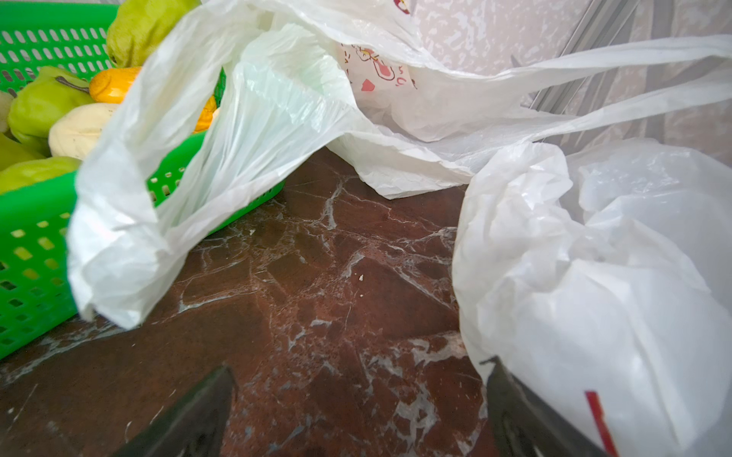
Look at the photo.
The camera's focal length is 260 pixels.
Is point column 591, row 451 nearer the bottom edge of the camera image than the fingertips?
Yes.
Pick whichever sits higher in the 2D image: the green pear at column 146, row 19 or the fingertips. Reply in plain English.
The green pear at column 146, row 19 is higher in the 2D image.
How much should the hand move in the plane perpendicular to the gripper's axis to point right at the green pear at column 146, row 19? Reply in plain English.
Before approaching the green pear at column 146, row 19, the arm must first move 176 millimetres left and 138 millimetres up.
